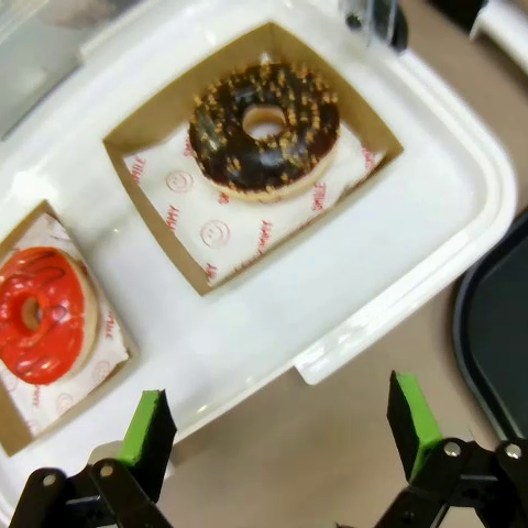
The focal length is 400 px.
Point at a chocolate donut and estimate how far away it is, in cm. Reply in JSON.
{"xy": [271, 167], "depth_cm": 21.5}
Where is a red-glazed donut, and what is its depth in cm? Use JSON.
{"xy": [43, 310], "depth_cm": 23.3}
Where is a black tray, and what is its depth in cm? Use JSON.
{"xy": [525, 318], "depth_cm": 21.0}
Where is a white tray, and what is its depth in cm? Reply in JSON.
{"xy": [319, 299], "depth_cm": 23.6}
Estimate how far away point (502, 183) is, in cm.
20.1
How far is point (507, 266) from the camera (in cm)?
21.6
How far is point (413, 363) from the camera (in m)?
0.223
